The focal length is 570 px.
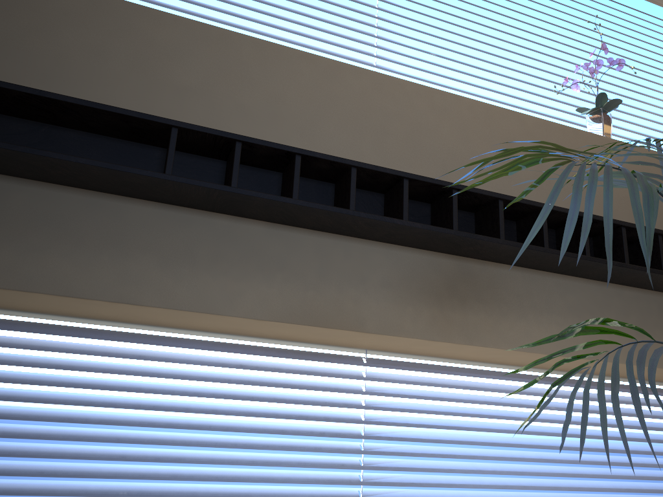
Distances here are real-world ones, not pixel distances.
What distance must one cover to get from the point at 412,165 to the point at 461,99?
463mm

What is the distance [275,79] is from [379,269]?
86 centimetres

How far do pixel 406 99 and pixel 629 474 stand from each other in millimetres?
2119

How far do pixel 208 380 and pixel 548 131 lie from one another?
6.36 feet

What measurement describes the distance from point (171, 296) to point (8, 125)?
753 millimetres

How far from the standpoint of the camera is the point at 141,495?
2038mm

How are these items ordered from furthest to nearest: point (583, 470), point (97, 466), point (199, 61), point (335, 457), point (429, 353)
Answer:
point (583, 470)
point (429, 353)
point (335, 457)
point (199, 61)
point (97, 466)

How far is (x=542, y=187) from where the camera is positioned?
2.64 metres

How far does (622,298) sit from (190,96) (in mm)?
2081

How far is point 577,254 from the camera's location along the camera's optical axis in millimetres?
2334

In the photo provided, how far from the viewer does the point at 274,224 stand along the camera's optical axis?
6.96 ft

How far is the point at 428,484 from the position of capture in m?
2.44

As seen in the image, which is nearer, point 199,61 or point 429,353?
point 199,61

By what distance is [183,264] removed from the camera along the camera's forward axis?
196cm

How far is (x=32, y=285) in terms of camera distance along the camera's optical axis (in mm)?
1777

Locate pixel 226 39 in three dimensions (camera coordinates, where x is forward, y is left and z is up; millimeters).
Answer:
(2251, 413, 878)

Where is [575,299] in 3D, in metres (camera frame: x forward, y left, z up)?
(2.54, -1.08, -0.16)

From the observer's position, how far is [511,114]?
269 cm

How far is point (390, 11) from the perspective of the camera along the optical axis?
3.06 metres

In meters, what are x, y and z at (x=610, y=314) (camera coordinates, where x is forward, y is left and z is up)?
(2.59, -1.26, -0.23)

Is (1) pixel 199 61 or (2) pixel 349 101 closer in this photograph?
(1) pixel 199 61

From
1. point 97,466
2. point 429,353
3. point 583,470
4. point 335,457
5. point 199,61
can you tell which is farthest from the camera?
point 583,470

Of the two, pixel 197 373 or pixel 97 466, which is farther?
pixel 197 373
